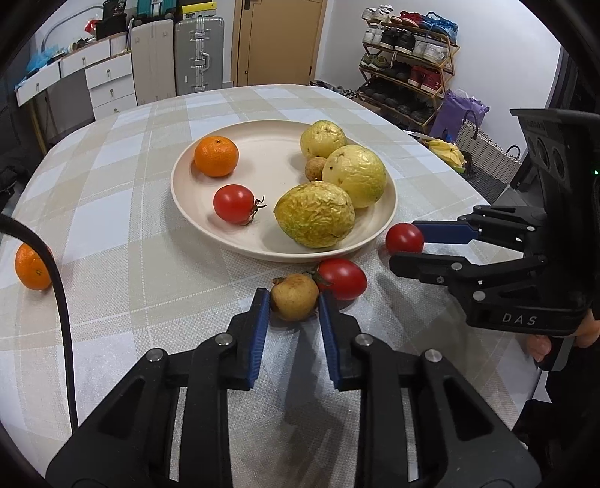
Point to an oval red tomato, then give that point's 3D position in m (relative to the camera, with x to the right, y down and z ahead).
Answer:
[343,279], at (0.028, 0.024, 0.126)

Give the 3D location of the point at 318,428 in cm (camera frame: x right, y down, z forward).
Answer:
(1.3, 10.6, 9.3)

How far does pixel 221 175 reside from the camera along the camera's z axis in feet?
0.683

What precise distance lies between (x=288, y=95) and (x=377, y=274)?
43.9 centimetres

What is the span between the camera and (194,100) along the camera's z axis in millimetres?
382

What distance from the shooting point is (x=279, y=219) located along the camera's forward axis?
0.156 meters

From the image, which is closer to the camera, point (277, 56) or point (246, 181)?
point (246, 181)

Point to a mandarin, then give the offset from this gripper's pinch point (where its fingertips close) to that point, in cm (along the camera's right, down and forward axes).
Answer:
(216,156), offset (-7.1, -10.8, 6.5)

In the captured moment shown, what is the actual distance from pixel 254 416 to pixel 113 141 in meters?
0.401

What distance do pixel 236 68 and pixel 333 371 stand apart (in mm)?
3055

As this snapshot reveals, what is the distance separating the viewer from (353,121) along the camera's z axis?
37.5cm

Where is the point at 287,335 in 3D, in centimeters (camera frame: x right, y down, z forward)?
(-0.4, 6.0, 12.9)

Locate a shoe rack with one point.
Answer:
(409, 60)

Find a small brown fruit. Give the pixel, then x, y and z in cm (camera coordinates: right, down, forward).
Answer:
(314,168), at (1.9, -6.3, 21.1)

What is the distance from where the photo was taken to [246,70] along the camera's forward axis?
228.4 centimetres

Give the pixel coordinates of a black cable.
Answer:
[60, 293]

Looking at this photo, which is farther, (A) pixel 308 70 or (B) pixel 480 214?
(A) pixel 308 70

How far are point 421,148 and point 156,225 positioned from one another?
42.1 cm

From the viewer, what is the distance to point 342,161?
0.566ft

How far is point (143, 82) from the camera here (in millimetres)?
1237

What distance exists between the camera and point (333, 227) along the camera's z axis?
0.477ft

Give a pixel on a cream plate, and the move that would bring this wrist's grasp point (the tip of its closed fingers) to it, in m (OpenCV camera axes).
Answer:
(270, 158), offset (-0.025, -0.120, 0.113)

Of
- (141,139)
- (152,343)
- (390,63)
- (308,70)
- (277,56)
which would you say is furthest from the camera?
(308,70)
